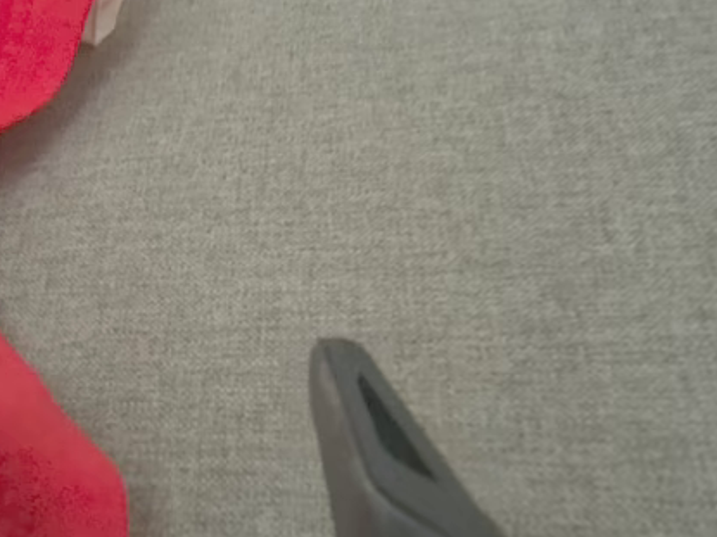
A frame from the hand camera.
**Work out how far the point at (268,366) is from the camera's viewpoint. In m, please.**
About 0.125 m

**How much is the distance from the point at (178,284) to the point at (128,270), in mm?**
About 10 mm

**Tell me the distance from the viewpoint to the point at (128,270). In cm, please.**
About 13.7 cm

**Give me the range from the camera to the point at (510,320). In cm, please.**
About 13.1 cm

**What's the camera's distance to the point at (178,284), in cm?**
About 13.4 cm

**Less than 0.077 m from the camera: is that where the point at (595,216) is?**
No

